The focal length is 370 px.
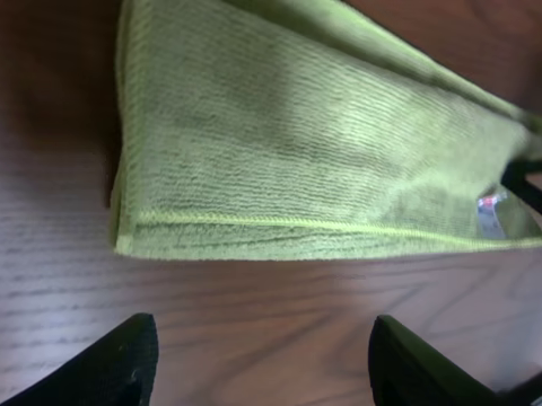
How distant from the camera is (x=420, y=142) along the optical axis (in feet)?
0.638

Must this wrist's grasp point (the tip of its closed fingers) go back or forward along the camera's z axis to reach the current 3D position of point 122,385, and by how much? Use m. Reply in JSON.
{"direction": "back", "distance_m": 0.021}

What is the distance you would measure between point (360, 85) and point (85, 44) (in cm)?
10.6

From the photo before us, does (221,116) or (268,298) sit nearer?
(221,116)

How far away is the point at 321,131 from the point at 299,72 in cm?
2.5

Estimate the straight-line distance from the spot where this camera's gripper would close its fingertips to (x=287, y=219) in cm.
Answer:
6.5

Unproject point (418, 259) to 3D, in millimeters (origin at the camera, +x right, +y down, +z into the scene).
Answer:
(106, 41, 268)

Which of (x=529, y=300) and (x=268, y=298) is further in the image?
(x=529, y=300)

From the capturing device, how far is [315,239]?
0.171 metres

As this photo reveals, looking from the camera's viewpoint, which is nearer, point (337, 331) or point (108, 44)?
point (108, 44)

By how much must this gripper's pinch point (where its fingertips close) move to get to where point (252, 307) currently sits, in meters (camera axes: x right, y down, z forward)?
(-0.006, 0.022, 0.100)

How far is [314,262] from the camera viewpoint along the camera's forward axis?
0.688 feet

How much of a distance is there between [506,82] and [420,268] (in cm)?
14.3

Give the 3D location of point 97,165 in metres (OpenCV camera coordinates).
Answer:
(-0.064, -0.014, 0.133)

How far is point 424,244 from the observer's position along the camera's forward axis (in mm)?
243

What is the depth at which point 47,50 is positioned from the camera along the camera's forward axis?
11.4 centimetres

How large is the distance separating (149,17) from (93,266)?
9.5 centimetres

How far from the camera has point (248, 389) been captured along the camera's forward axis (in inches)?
8.42

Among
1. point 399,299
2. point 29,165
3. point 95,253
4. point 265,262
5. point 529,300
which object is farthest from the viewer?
point 529,300

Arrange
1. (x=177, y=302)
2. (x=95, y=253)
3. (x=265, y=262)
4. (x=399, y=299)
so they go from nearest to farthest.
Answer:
1. (x=95, y=253)
2. (x=177, y=302)
3. (x=265, y=262)
4. (x=399, y=299)

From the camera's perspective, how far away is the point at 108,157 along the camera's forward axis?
0.134 metres

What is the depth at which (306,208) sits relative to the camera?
158 millimetres

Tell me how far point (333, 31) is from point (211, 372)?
179 millimetres

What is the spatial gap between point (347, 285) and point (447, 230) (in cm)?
8.1

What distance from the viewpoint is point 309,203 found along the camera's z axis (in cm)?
15.8

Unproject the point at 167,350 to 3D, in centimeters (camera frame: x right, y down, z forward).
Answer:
(-5.0, 7.1, 17.4)

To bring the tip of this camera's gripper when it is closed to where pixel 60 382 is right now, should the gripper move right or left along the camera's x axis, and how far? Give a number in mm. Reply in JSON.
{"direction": "left", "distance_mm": 31}
